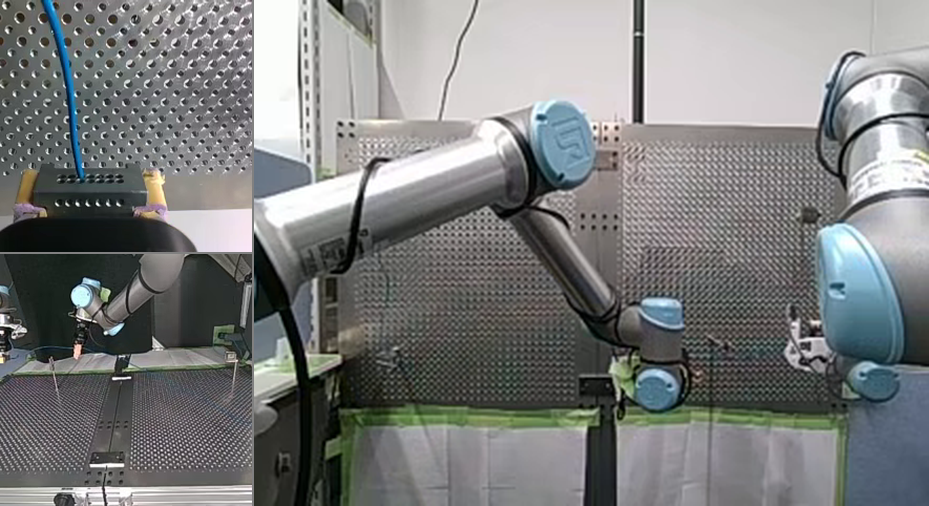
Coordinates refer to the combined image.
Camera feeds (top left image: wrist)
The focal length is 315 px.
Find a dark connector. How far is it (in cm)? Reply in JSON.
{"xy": [84, 190], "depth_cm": 9.9}
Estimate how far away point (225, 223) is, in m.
0.425
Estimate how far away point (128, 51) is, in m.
0.292
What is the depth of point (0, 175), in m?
0.356
